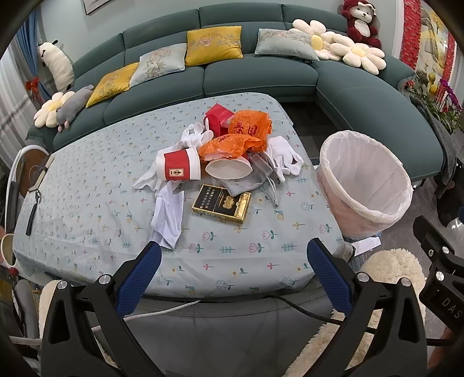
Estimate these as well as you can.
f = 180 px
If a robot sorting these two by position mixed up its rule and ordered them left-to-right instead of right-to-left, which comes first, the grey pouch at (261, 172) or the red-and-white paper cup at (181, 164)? the red-and-white paper cup
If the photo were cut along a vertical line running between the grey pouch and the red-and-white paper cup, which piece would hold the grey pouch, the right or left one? right
